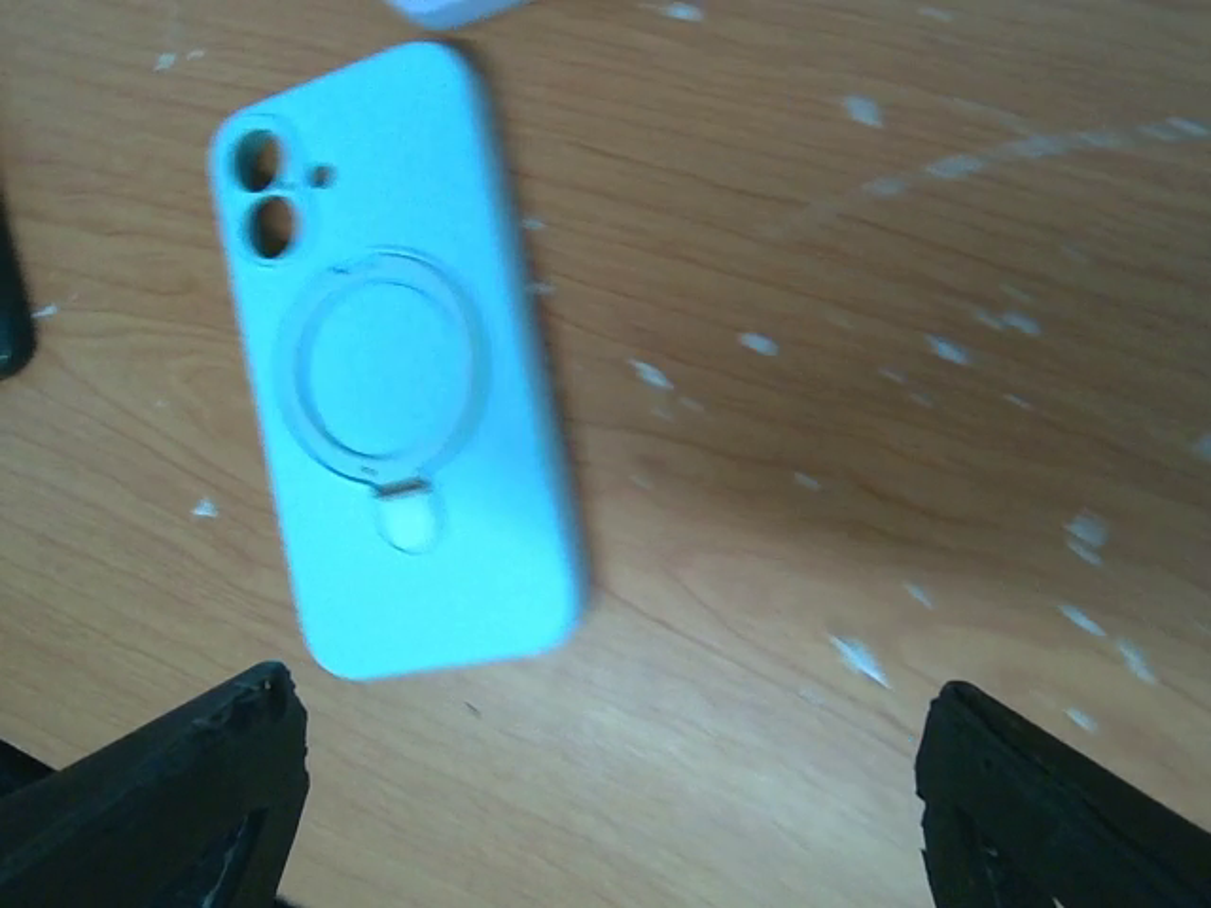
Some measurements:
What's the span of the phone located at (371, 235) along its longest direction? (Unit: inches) 6 inches
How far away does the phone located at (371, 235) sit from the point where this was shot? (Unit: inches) 7 inches
